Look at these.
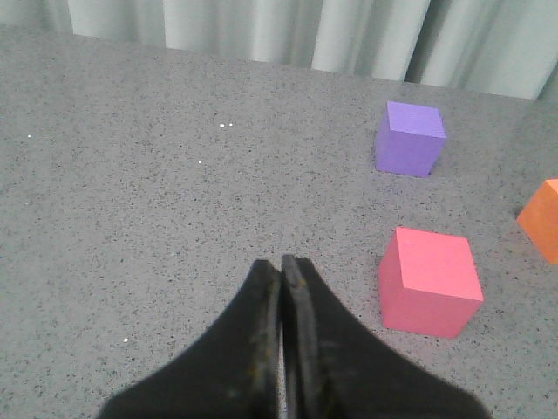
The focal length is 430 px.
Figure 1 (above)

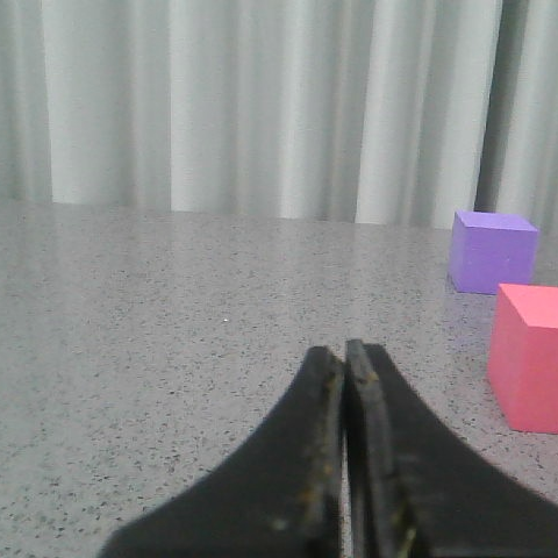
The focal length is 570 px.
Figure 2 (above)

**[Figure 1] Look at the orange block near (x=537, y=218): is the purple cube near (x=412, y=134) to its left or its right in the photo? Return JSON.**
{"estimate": "left"}

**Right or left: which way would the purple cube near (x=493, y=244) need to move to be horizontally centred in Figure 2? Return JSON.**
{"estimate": "left"}

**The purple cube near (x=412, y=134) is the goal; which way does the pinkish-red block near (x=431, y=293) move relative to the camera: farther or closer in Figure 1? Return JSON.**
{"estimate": "farther"}

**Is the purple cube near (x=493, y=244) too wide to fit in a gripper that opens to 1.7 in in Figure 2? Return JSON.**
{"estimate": true}

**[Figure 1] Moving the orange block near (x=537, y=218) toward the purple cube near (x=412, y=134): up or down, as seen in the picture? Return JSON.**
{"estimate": "up"}

